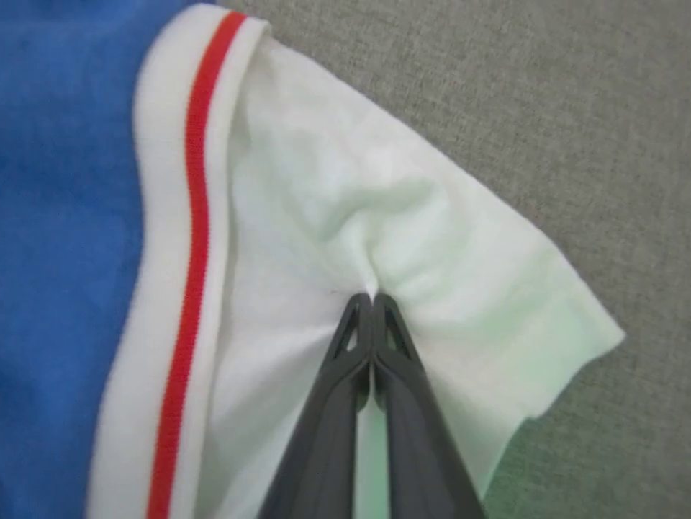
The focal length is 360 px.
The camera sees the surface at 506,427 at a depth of 3.6 in.
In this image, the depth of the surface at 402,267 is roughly 3.6 in.
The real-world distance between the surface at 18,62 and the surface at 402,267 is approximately 4.2 in.
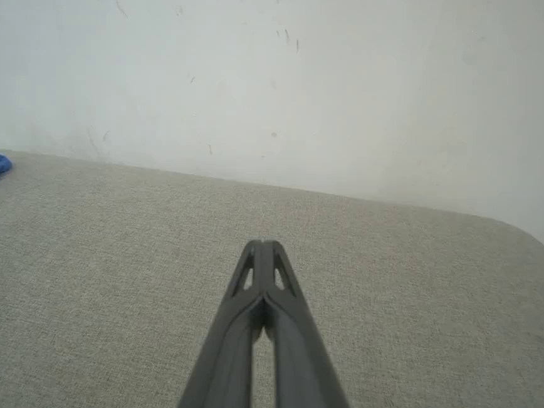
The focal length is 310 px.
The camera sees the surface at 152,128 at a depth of 24.0 in.
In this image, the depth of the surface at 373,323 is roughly 10.9 in.
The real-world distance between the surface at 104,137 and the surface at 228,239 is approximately 17.9 in.
